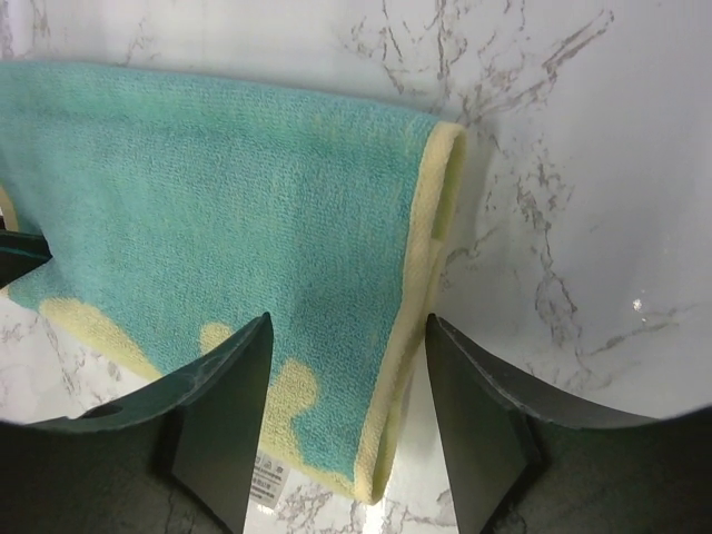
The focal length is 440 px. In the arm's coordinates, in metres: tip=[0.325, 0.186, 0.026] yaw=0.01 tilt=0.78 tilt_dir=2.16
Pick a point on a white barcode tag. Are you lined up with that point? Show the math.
White barcode tag: pixel (265, 475)
Spot straight below the gripper: (348, 328)
Offset right in the image: about -0.048 m
Offset up in the image: about -0.082 m
Image right, in the arm's axes = (cos(yaw), sin(yaw)) = (cos(0.01), sin(0.01)) = (1.000, 0.010)
Image up, in the arm's axes = (-sin(yaw), cos(yaw)) = (-0.010, 1.000)
Move = offset right * image right + offset up * image up = -0.048 * (1.000, 0.010) + (-0.082) * (-0.010, 1.000) = (-0.047, -0.082) m
Goal = tip + move = (0.325, 0.186) + (-0.047, -0.082) = (0.278, 0.104) m
Distance to move = sqrt((-0.047)^2 + (-0.082)^2) = 0.095 m
Lined up (within 0.02 m)? 0.095 >= 0.02, so no
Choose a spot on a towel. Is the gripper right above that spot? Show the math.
Towel: pixel (198, 205)
Spot straight below the gripper: (348, 328)
Offset right in the image: about -0.067 m
Offset up in the image: about 0.040 m
Image right, in the arm's axes = (cos(yaw), sin(yaw)) = (cos(0.01), sin(0.01)) = (1.000, 0.010)
Image up, in the arm's axes = (-sin(yaw), cos(yaw)) = (-0.010, 1.000)
Move = offset right * image right + offset up * image up = -0.067 * (1.000, 0.010) + 0.040 * (-0.010, 1.000) = (-0.067, 0.039) m
Goal = tip + move = (0.325, 0.186) + (-0.067, 0.039) = (0.258, 0.225) m
Distance to move = sqrt((-0.067)^2 + 0.039^2) = 0.078 m
Lined up (within 0.02 m)? 0.078 >= 0.02, so no
